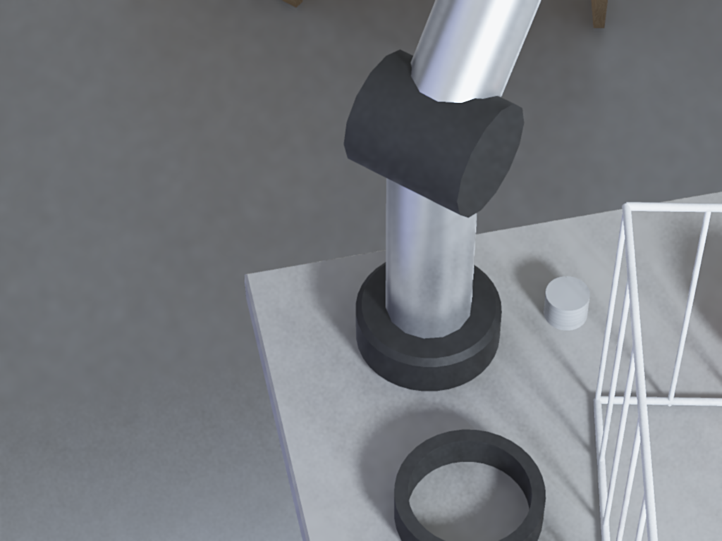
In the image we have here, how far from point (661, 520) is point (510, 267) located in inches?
8.64

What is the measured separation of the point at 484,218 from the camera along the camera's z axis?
2296mm

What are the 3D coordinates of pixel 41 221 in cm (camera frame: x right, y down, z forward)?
(-37.2, -5.7, 229.7)

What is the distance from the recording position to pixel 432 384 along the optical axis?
1274 mm

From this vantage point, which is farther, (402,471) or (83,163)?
(83,163)

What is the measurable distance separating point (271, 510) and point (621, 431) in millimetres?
959

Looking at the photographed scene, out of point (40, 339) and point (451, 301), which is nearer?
point (451, 301)

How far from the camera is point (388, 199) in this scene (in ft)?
3.921

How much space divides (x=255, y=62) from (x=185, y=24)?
114mm

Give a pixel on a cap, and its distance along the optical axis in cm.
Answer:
(566, 303), 130.2 cm

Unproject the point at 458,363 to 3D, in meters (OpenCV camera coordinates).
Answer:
(0.063, 0.060, 1.262)

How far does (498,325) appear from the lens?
1278 mm

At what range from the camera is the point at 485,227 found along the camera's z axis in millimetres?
2286

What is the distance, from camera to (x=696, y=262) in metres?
1.161

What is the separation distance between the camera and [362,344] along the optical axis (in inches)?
50.57

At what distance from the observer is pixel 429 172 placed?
1.126 metres

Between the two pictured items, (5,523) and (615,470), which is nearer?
(615,470)

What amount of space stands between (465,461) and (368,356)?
9.6cm
